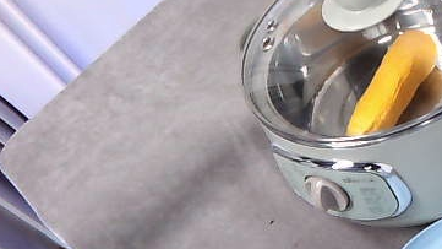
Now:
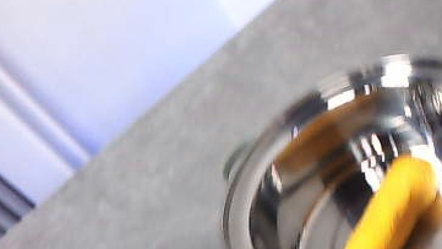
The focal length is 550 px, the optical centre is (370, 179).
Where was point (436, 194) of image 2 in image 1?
[435, 65]
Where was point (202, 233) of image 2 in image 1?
[214, 118]
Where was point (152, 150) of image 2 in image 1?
[157, 48]
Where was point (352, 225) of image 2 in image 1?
[359, 95]
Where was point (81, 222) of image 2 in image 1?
[93, 114]
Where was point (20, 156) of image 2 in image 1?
[12, 71]
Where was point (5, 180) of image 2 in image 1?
out of view
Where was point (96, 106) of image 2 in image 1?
[85, 23]
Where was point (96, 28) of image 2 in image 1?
out of view
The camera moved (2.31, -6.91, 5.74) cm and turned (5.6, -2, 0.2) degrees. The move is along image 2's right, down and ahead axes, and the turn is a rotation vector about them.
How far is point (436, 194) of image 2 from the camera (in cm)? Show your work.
Same point in image 1: (435, 65)
Lens distortion: small
Corrected for the turn = (435, 65) rotated by (-5.6, 2, -0.2) degrees = (453, 119)
Disparity in y = 119 - 194 = -75 px
Pixels from centre = 119 - 179 = -60 px
Depth = (focal length * move down - pixels from centre * move ahead) / disparity = (550 * (-6.91) - (-60) * 5.74) / (-75) = (-3800.5 - (-344.4)) / (-75) = -3456.1 / (-75) = 46.1 cm
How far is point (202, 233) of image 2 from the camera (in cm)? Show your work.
Same point in image 1: (214, 118)
Lens distortion: small
Corrected for the turn = (214, 118) rotated by (-5.6, 2, -0.2) degrees = (235, 173)
Disparity in y = 173 - 233 = -60 px
Pixels from centre = 173 - 179 = -6 px
Depth = (focal length * move down - pixels from centre * move ahead) / disparity = (550 * (-6.91) - (-6) * 5.74) / (-60) = (-3800.5 - (-34.44)) / (-60) = -3766.06 / (-60) = 62.8 cm
